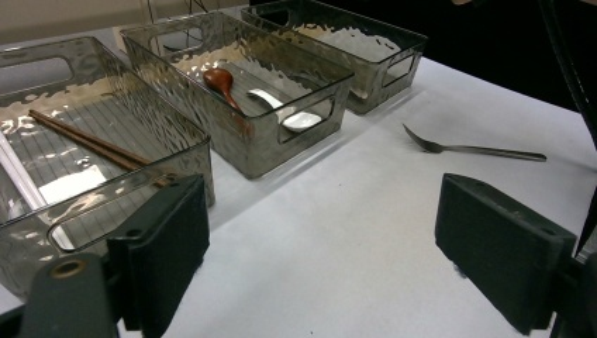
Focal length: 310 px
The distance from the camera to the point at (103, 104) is 38cm.
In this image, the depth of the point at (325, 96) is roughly 32cm.
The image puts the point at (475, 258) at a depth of 8cm.
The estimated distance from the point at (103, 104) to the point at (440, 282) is 42cm.
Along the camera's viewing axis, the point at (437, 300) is 23cm out.
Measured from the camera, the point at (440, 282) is 25cm away.
